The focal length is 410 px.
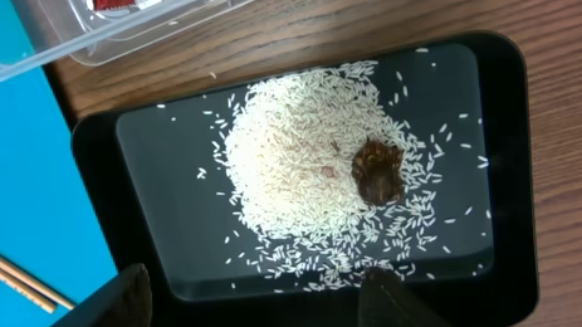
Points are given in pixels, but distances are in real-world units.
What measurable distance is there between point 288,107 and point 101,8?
0.127 m

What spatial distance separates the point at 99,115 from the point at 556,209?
0.308m

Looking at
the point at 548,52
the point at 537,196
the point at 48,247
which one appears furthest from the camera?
the point at 48,247

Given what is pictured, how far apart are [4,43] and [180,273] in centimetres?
21.9

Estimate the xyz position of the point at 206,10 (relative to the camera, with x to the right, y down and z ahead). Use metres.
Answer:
(-0.054, -0.098, 0.252)

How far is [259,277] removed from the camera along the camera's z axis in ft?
1.061

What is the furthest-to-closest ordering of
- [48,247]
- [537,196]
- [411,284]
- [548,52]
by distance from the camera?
1. [48,247]
2. [411,284]
3. [537,196]
4. [548,52]

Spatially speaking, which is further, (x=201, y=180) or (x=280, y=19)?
(x=201, y=180)

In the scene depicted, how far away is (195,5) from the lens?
0.823ft

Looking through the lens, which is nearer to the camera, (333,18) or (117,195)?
(333,18)

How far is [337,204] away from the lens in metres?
0.291

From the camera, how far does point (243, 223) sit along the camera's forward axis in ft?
1.004

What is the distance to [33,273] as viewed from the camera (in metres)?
0.345

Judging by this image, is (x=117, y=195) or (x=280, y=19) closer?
(x=280, y=19)

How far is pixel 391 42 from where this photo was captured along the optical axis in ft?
0.831

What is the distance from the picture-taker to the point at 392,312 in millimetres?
76

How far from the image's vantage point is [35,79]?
28.0 cm

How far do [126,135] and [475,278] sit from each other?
0.270 meters

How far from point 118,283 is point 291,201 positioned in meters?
0.216

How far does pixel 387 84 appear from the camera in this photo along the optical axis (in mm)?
260

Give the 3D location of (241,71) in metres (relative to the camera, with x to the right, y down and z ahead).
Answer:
(-0.033, -0.062, 0.267)

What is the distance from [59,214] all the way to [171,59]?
16.5cm

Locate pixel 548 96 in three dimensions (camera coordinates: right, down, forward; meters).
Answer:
(0.155, -0.041, 0.259)
